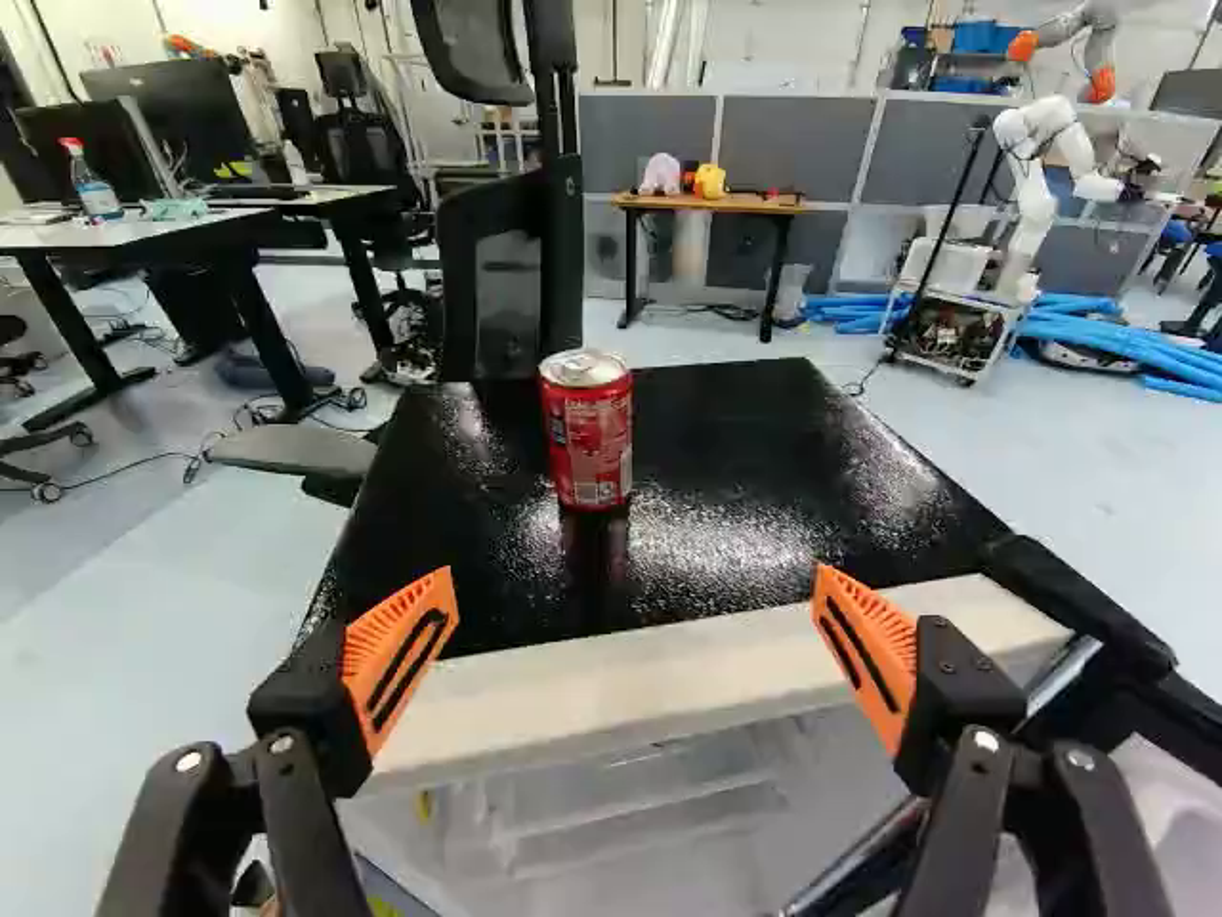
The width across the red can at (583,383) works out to 5.4 centimeters.
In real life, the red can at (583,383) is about 10.8 centimeters long.
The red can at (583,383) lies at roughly 27.0 centimeters from the camera.
